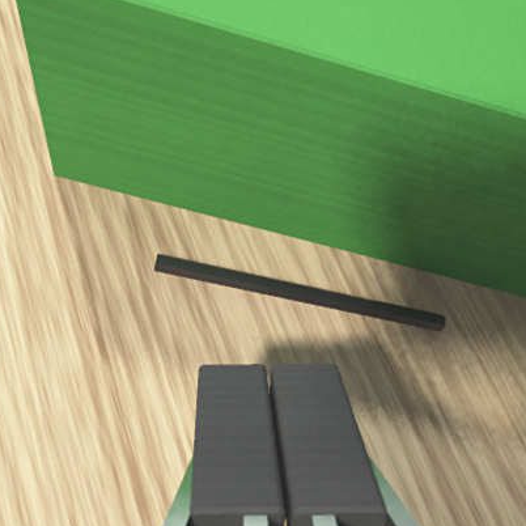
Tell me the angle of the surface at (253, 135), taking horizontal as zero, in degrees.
90 degrees

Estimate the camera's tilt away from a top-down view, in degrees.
27 degrees

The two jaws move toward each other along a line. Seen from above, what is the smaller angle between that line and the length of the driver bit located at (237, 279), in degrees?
9 degrees

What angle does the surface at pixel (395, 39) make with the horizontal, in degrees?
0 degrees

